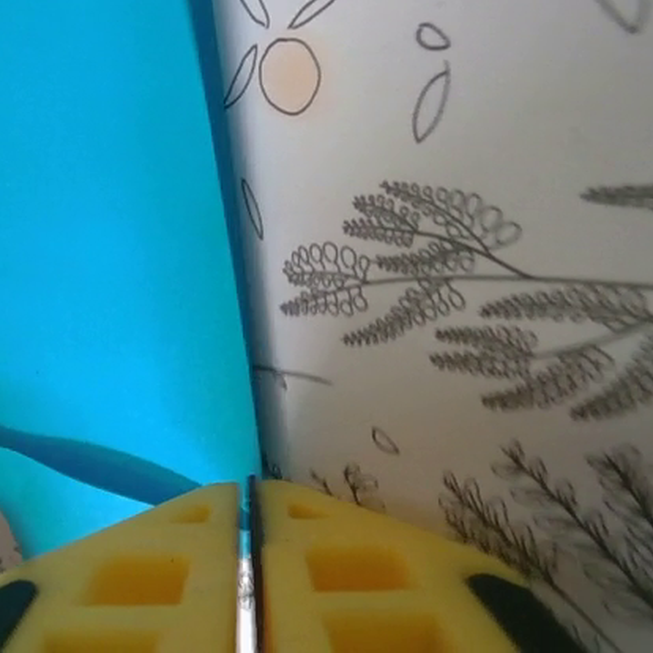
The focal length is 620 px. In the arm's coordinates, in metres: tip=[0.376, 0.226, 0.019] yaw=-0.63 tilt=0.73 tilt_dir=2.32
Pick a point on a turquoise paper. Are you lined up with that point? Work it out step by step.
Turquoise paper: at (35, 57)
Where the gripper would land if lowered vertically: (277, 485)
Error right in the picture ≈ -0.047 m
Error up in the picture ≈ 0.066 m
Picture right, in the arm's axes = (cos(yaw), sin(yaw)) = (cos(-0.63), sin(-0.63)) = (0.808, -0.589)
Picture up, in the arm's axes = (-sin(yaw), cos(yaw)) = (0.589, 0.808)
Move = error right × picture right + error up × picture up = -0.047 × (0.808, -0.589) + 0.066 × (0.589, 0.808) = (0.001, 0.081) m
New position = tip + move = (0.376, 0.226) + (0.001, 0.081) = (0.377, 0.307) m
Distance to move = √(0.001² + 0.081²) = 0.081 m
Lined up (within 0.02 m)? 0.081 ≥ 0.02, so no
